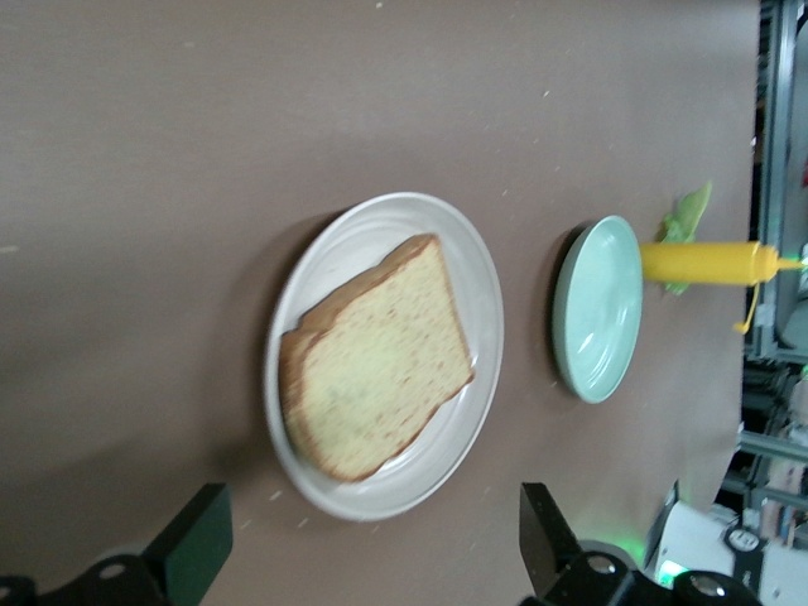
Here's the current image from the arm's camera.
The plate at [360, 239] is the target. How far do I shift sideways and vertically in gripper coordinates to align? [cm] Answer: Move the gripper 1.8 centimeters left and 9.2 centimeters up.
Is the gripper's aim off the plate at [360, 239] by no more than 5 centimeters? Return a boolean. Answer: False
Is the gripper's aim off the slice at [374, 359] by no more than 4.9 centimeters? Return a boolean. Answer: True
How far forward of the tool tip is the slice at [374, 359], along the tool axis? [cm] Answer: 12.5 centimeters forward.
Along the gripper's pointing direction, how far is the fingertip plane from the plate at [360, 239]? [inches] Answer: Looks like 5.3 inches.
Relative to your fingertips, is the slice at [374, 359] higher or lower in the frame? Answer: In the frame, the slice at [374, 359] appears higher than the fingertips.
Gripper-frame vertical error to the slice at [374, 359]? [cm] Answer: For the arm to point straight at the slice at [374, 359], its up/down shift in the gripper's frame is 2.2 centimeters up.
